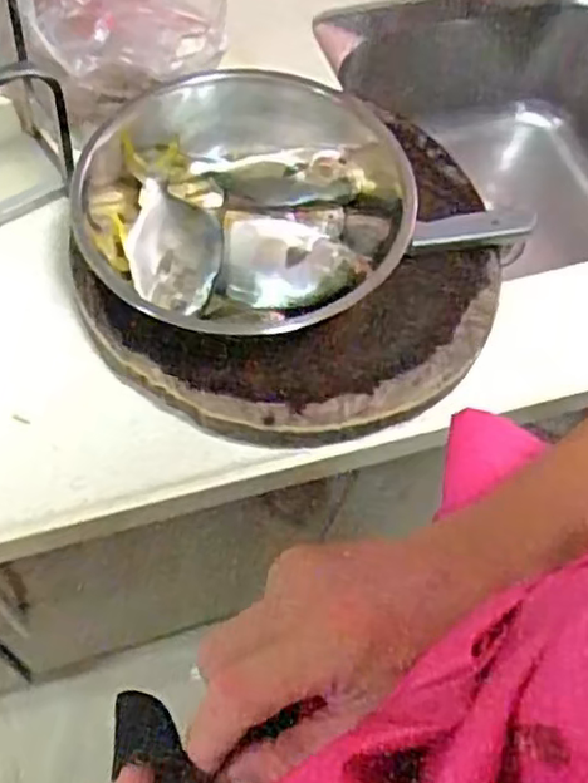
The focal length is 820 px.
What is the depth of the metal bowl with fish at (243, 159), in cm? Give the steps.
Endpoints: (70, 203), (419, 203)
Real size ≈ 28.4 cm
Size in pixels = 419 − 70 = 349 px
Distance = focal length × real size / size in pixels = 820 × 28.4 / 349 = 66.7 cm
